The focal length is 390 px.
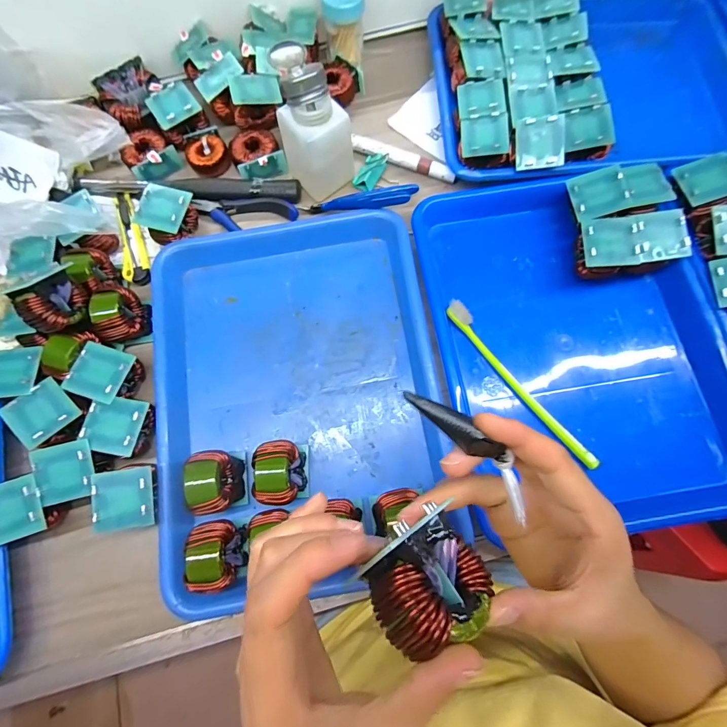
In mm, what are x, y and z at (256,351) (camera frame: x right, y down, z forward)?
(-104, -12, 375)

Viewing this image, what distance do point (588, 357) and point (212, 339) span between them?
36.1 centimetres

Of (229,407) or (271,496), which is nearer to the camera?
(271,496)

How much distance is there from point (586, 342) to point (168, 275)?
0.41 metres

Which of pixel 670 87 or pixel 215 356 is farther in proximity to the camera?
pixel 670 87

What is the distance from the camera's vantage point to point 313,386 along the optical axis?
36.3cm

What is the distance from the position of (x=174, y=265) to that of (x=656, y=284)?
0.47 meters

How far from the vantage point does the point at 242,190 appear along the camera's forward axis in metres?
0.41

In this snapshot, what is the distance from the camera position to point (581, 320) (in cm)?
37.8

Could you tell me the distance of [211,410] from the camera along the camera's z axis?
14.17 inches

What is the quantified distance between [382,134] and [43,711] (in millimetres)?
1461

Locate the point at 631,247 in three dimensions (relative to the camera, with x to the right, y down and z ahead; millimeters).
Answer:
(240, -104, 345)

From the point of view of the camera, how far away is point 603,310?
380 millimetres

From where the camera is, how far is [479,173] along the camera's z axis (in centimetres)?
39.3

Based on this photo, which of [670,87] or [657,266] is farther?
[670,87]

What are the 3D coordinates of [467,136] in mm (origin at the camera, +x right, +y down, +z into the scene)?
(104, -227, 384)

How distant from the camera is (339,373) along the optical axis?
1.197ft

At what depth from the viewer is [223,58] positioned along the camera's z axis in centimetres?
40.4

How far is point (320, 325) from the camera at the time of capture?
378 millimetres

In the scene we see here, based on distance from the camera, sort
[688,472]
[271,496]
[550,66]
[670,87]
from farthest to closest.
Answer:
[670,87] → [550,66] → [688,472] → [271,496]

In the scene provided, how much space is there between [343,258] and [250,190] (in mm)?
125

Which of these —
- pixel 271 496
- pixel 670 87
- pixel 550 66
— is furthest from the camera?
pixel 670 87

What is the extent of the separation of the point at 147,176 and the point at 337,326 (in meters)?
0.27
